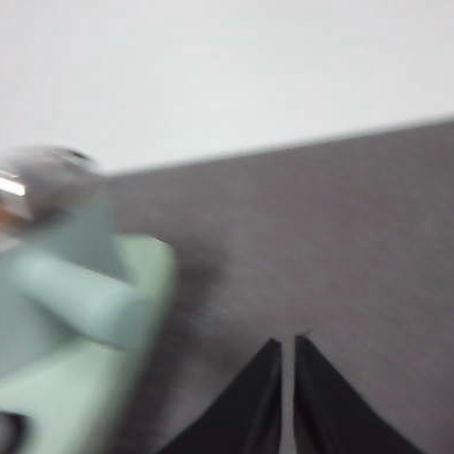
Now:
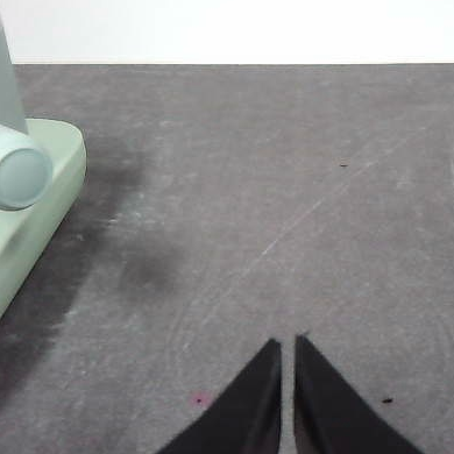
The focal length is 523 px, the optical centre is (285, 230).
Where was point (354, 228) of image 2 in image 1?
[418, 298]
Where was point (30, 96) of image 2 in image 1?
[124, 207]
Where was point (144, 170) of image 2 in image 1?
[223, 264]
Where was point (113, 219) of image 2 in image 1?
[201, 316]
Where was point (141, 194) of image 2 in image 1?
[223, 289]
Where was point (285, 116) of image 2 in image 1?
[345, 191]
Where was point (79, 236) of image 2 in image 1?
[175, 336]
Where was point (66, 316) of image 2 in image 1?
[170, 413]
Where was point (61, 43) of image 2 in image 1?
[144, 155]
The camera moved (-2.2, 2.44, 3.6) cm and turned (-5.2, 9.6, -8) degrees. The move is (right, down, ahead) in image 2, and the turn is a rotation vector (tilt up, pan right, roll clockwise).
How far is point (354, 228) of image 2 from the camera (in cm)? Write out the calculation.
Match in image 1: (418, 298)
Lens distortion: small
With the camera's turn undone = (418, 298) rotated by (5.2, -9.6, 8) degrees = (320, 260)
Shift in x = 320 - 354 = -34 px
Pixels from centre = 320 - 285 = 35 px
Depth = (focal length * move right - pixels from centre * move ahead) / shift = (523 * (-2.2) - 35 * 3.6) / (-34) = (-1150.6 - 126) / (-34) = -1276.6 / (-34) = 37.5 cm
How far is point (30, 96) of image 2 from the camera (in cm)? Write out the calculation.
Match in image 1: (124, 207)
Lens distortion: small
With the camera's turn undone = (124, 207) rotated by (5.2, -9.6, 8) degrees = (29, 125)
Shift in y = 125 - 96 = 29 px
Pixels from centre = 125 - 230 = -105 px
Depth = (focal length * move down - pixels from centre * move ahead) / shift = (523 * 2.44 - (-105) * 3.6) / 29 = (1276.12 - (-378)) / 29 = 1654.12 / 29 = 57.0 cm
